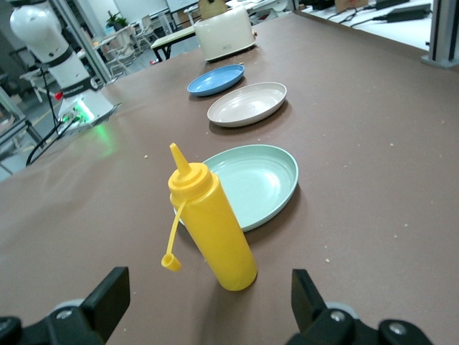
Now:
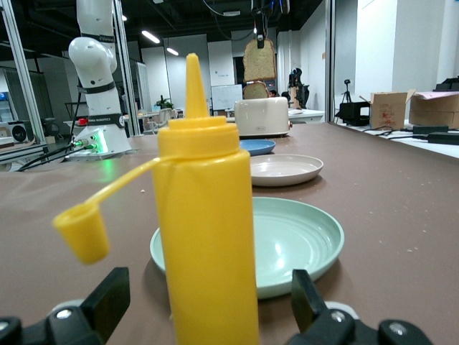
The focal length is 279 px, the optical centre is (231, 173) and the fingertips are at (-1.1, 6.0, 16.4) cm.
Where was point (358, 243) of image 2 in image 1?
[313, 167]
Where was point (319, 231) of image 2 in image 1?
[284, 166]
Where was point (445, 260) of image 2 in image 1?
[366, 169]
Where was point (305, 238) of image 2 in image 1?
[275, 174]
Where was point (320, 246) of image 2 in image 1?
[285, 178]
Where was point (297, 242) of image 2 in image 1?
[271, 178]
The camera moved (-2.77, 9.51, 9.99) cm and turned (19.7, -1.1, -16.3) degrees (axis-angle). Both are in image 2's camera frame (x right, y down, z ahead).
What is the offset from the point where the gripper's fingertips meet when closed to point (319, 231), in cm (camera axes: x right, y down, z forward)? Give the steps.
Same point in image 1: (284, 166)
Lens distortion: small
Corrected for the turn = (284, 166) rotated by (-19.7, 1.1, 16.3) degrees = (279, 281)
Disparity in y = 281 - 231 = 50 px
Pixels from centre = 281 - 173 = 108 px
Depth = (focal length * move down - pixels from centre * move ahead) / disparity = (279 * 9.51 - 108 * 9.99) / 50 = (2653.29 - 1078.92) / 50 = 1574.37 / 50 = 31.5 cm
Right of the camera = (x - centre x) * depth / focal length = (319 - 231) * 31.5 / 279 = 9.9 cm
Down from the camera = (y - centre y) * depth / focal length = (231 - 173) * 31.5 / 279 = 6.5 cm
From the fingertips = (right, down, depth) - fingertips = (9.9, 6.5, 31.5) - (-1.1, 6.0, 16.4) = (11.0, 0.5, 15.1) cm
Would closing now pinch that exact spot? no
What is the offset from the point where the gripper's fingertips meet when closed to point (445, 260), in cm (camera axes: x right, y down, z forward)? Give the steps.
Same point in image 1: (366, 169)
Lens distortion: small
Corrected for the turn = (366, 169) rotated by (-19.7, 1.1, 16.3) degrees = (365, 312)
Disparity in x = 365 - 445 = -80 px
Pixels from centre = 365 - 231 = 134 px
Depth = (focal length * move right - pixels from centre * move ahead) / disparity = (279 * (-2.77) - 134 * 9.99) / (-80) = (-772.83 - 1338.66) / (-80) = -2111.49 / (-80) = 26.4 cm
Right of the camera: about 20.5 cm
Down from the camera: about 8.3 cm
From the fingertips = (right, down, depth) - fingertips = (20.5, 8.3, 26.4) - (-1.1, 6.0, 16.4) = (21.6, 2.3, 10.0) cm
Would closing now pinch that exact spot? no
